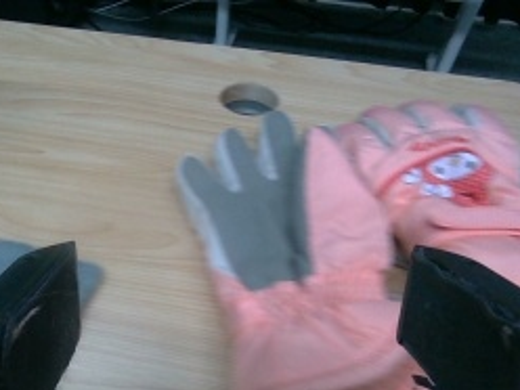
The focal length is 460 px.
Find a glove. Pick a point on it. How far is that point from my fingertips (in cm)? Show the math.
Where the fingertips would meet: at (230, 277), depth ~ 11.2 cm
Glove: at (286, 219), depth ~ 24.9 cm
Ahead = object depth - fingertip depth = 24.9 - 11.2 = 13.7 cm
Right of the fingertips ~ 4.1 cm
Down from the fingertips ~ -2.4 cm
Distance = sqrt(ahead**2 + right**2 + down**2) = sqrt(13.7**2 + 4.1**2 + (-2.4)**2) = 14.5 cm
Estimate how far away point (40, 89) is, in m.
0.389
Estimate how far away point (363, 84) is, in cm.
40.2
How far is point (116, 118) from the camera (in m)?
0.365
